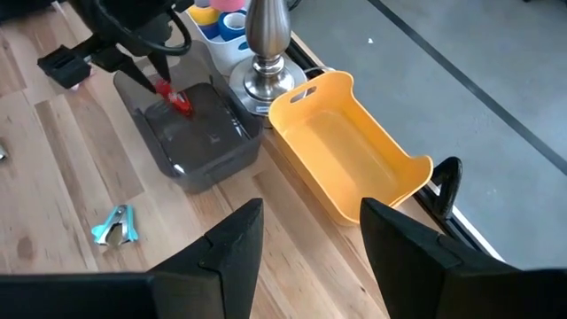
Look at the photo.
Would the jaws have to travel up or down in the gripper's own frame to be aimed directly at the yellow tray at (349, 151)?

down

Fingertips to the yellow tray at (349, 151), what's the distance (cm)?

34.8

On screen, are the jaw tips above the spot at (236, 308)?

yes

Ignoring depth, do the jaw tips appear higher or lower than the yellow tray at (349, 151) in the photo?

lower

